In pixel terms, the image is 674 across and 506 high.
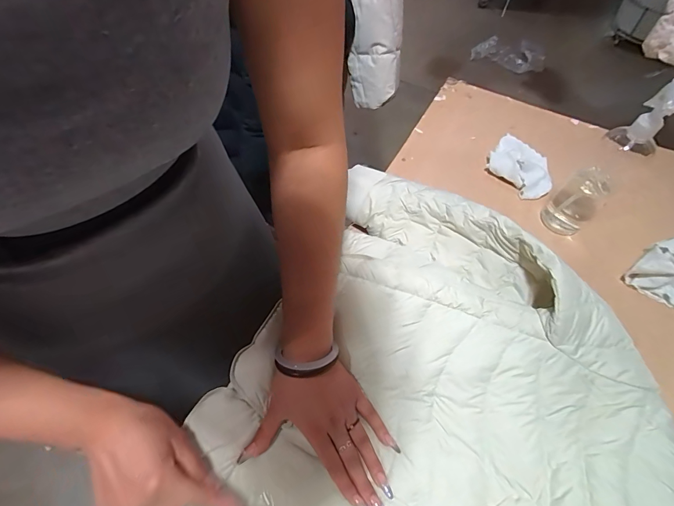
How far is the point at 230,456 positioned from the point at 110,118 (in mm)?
350

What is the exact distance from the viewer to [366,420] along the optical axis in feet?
1.343

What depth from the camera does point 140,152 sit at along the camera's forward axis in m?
0.205

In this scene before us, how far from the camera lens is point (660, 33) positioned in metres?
0.626

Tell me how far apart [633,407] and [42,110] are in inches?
22.06

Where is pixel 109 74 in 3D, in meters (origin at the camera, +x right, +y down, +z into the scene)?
(-0.110, -0.087, 0.173)

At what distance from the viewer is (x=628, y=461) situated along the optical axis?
0.367 meters

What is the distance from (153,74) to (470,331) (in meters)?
0.397

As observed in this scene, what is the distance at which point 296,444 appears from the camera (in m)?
0.398

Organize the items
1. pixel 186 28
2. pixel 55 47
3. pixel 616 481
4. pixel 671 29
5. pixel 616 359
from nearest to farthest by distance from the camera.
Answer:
pixel 55 47, pixel 186 28, pixel 616 481, pixel 616 359, pixel 671 29

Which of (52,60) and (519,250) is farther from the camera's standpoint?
(519,250)

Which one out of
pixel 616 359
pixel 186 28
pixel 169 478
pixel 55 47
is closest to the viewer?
pixel 55 47

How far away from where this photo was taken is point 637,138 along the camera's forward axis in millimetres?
441

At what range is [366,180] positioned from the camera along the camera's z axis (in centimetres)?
56.1

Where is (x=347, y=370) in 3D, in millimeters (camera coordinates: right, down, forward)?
(12, 140, 425)

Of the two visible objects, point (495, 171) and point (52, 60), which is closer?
point (52, 60)

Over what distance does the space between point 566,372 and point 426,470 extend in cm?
19.2

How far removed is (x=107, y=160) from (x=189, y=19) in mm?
86

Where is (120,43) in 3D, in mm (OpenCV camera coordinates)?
(-103, -99, 169)

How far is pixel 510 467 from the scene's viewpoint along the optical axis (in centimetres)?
37.9

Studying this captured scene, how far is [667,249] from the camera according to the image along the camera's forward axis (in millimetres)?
535

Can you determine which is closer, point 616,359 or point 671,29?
point 616,359

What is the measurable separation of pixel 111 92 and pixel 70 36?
0.027 metres
